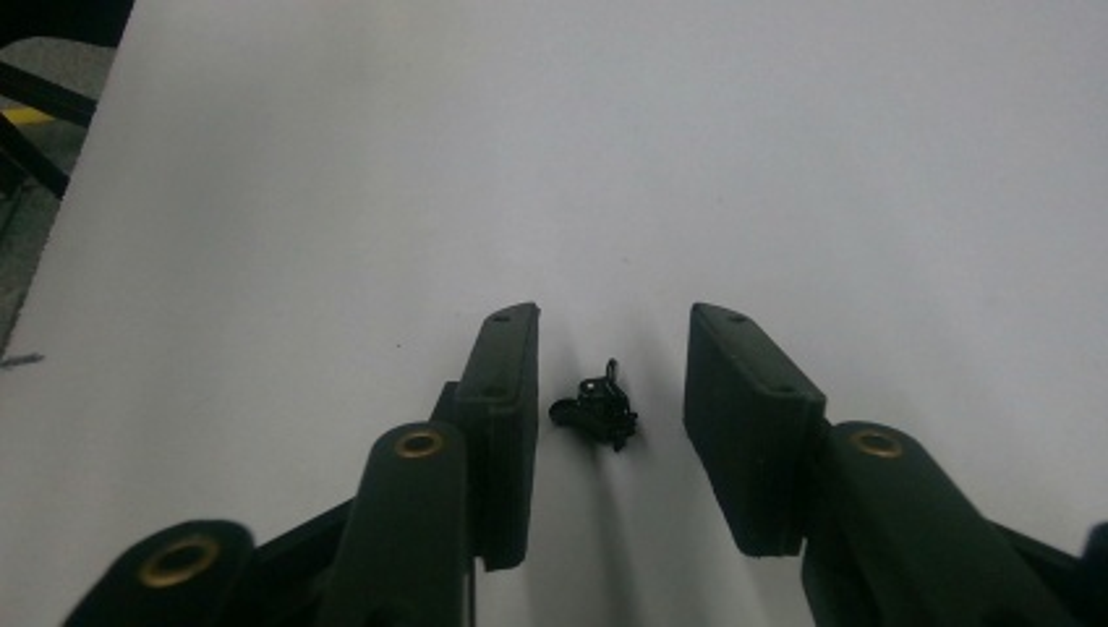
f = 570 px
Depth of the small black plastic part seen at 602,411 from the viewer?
11.0 cm

